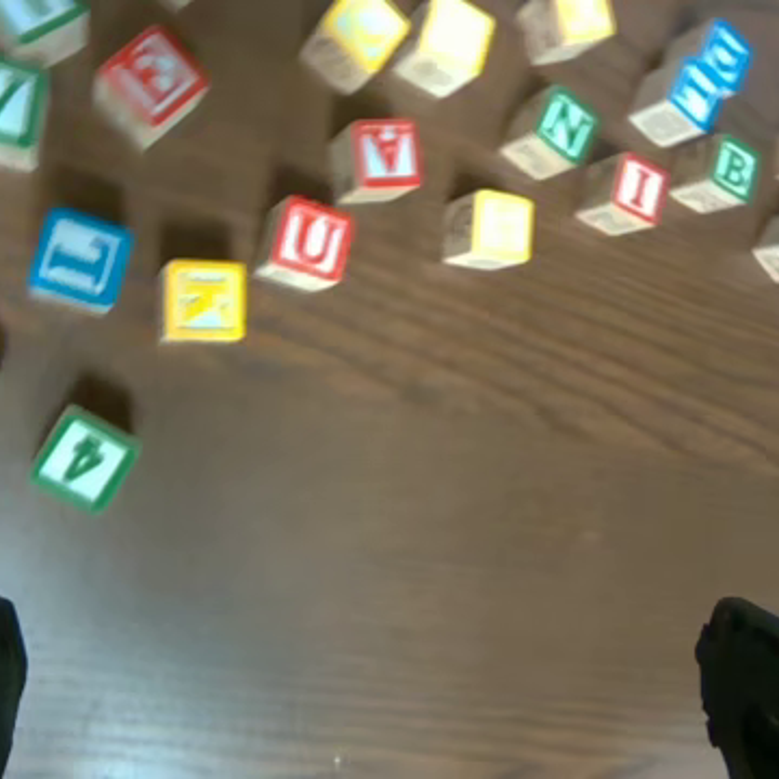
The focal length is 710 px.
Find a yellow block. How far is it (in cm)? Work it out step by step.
Position in the image: (204, 282)
Edges: (165, 300), (245, 300)
Span in pixels = 245 - 165 = 80 px
Real span ~ 3.1 cm
Distance = focal length * real span / span in pixels = 710 * 3.1 / 80 = 27.5 cm
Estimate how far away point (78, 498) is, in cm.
26.0
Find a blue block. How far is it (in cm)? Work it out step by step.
Position in the image: (83, 245)
Edges: (39, 247), (123, 273)
Span in pixels = sqrt((123 - 39)**2 + (273 - 247)**2) = 88 px
Real span ~ 3.0 cm
Distance = focal length * real span / span in pixels = 710 * 3.0 / 88 = 24.2 cm
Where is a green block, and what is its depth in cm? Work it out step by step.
Position in the image: (87, 455)
Edges: (63, 500), (105, 425)
Span in pixels = sqrt((105 - 63)**2 + (500 - 425)**2) = 86 px
Real span ~ 3.1 cm
Distance = focal length * real span / span in pixels = 710 * 3.1 / 86 = 25.6 cm
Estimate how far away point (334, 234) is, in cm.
29.5
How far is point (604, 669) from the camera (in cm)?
39.4
